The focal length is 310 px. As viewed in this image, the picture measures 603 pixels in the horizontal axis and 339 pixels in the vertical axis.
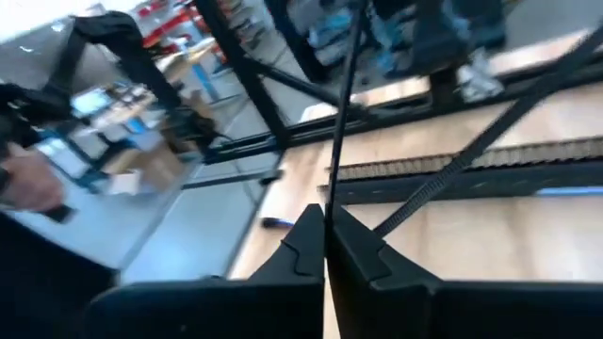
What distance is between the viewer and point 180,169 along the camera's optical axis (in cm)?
298.8

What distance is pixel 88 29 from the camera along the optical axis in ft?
1.973

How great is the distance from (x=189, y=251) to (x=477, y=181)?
1.864 meters

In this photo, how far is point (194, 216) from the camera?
7.333 ft

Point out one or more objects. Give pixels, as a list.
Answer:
- thin dark strip (348, 85)

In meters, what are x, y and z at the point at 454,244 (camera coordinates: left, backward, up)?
(-0.193, -0.378, -0.094)

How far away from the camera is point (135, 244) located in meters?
2.339

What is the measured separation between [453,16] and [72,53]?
2.197ft

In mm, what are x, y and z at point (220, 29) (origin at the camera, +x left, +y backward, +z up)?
(153, -581, 268)

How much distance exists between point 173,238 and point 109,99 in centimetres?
152.6

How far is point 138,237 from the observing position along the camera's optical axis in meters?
2.401

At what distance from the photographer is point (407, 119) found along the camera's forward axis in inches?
23.79

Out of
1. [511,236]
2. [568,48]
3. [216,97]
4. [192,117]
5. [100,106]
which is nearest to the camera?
[511,236]

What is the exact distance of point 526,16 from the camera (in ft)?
7.937

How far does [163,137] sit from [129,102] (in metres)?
0.421

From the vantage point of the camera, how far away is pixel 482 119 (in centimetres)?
52.3

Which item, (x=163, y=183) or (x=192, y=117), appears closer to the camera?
(x=192, y=117)

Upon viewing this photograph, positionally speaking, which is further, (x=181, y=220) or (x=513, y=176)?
(x=181, y=220)
